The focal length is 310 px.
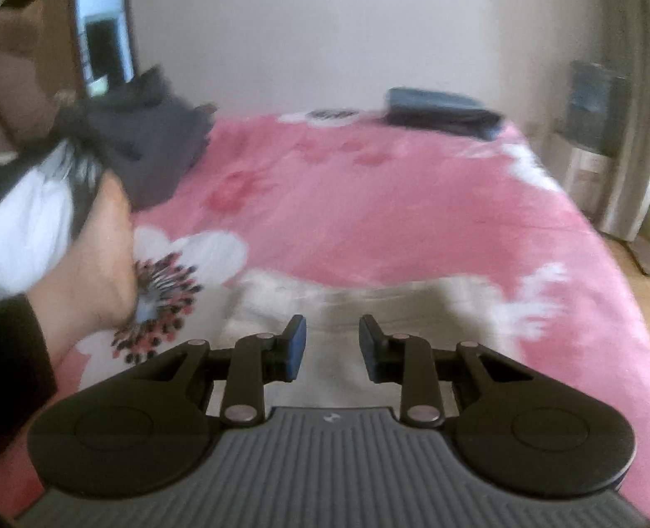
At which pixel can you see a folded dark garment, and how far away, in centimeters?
(442, 112), 51.5 centimeters

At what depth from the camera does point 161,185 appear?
1.258 feet

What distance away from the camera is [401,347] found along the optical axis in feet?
0.318

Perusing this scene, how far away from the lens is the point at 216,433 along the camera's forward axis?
5.5 centimetres

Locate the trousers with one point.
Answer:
(347, 301)

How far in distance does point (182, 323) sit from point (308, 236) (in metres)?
0.147

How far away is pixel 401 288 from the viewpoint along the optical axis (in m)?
0.218

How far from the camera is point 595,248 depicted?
0.816 ft

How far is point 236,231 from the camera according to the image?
1.082ft

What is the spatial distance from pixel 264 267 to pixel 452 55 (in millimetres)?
1370

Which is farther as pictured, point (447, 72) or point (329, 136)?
point (447, 72)

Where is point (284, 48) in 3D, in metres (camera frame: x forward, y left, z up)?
(1.221, 0.198, 1.028)

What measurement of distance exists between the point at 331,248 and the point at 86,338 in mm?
254

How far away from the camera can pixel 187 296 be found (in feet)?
0.852

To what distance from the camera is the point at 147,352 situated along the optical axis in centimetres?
21.5

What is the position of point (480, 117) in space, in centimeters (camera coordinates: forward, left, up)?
(49.1, -29.3, 27.8)

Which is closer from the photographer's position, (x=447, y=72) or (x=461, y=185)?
(x=461, y=185)

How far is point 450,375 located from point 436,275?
173 mm

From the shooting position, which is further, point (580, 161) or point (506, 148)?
point (580, 161)
